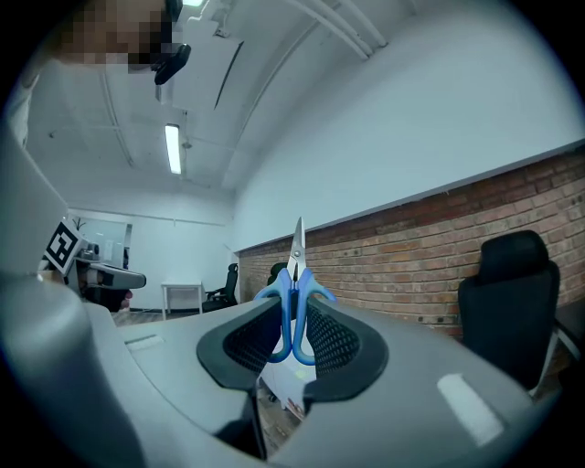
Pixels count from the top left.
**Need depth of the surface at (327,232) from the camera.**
111.8 cm.

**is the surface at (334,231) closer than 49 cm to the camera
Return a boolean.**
False

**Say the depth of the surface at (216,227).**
326.3 cm.

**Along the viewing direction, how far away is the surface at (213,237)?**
317.3 cm.

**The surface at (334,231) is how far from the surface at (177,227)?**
346.0 cm.

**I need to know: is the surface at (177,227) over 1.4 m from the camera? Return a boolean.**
True

